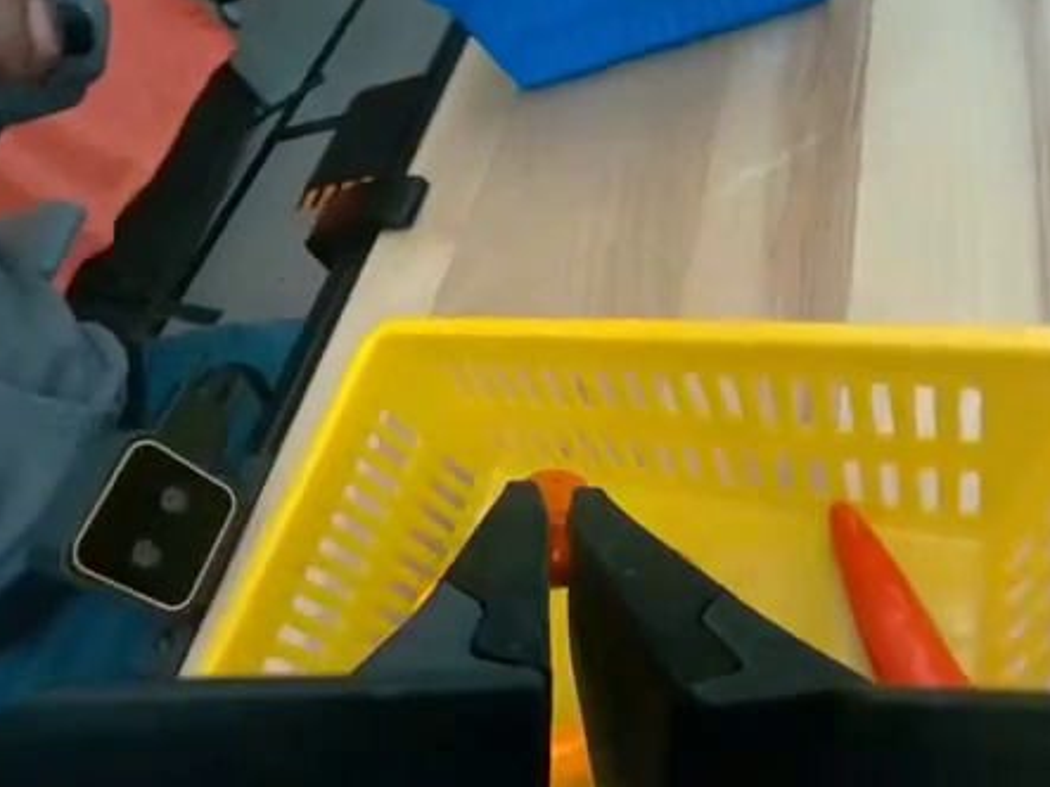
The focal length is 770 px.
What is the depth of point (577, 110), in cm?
30.7
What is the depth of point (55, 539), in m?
0.22
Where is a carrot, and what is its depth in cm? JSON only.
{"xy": [890, 593], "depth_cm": 15.0}
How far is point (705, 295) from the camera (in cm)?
22.7
